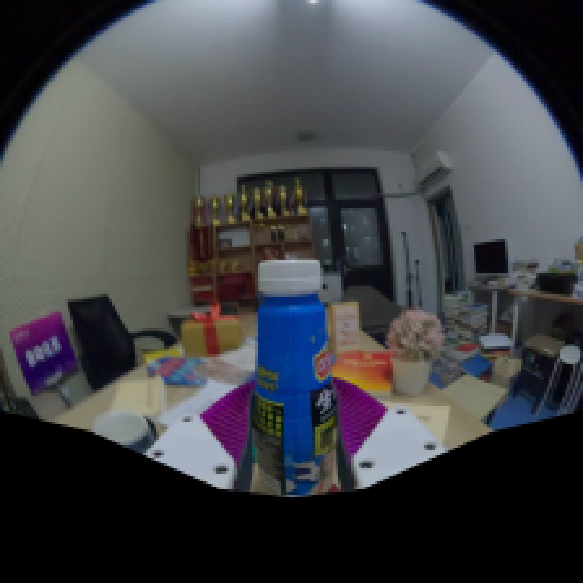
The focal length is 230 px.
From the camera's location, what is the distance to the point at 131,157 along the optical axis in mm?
1496

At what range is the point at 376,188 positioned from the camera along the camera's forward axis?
3333 millimetres

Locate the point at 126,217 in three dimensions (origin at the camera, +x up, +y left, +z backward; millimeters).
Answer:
(688, 1574, -1625)

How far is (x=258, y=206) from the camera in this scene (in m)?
3.083

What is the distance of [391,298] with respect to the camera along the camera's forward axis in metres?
3.442

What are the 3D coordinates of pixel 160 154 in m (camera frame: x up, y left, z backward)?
(1.637, 1.607, -2.014)

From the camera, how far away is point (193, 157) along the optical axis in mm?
2849

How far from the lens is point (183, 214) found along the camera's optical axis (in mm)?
2857

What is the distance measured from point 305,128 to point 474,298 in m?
3.252

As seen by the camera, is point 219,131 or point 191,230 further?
point 191,230

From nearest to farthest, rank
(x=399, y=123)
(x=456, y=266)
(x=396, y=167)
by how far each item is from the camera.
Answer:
1. (x=399, y=123)
2. (x=456, y=266)
3. (x=396, y=167)

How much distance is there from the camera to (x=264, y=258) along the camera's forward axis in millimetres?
3136

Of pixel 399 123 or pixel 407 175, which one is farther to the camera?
pixel 407 175

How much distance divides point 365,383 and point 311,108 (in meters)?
2.944

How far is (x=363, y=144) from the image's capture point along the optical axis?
3038mm

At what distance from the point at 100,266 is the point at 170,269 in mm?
1231

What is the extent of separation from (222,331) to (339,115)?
9.868 ft

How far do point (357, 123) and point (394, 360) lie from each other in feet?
10.771

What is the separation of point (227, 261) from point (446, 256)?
3519 millimetres

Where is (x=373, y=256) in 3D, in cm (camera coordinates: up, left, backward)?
(53.4, -126.9, -340.8)

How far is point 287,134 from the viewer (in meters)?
2.695

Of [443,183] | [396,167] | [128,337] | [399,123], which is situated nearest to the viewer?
[128,337]

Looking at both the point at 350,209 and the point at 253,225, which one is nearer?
the point at 253,225
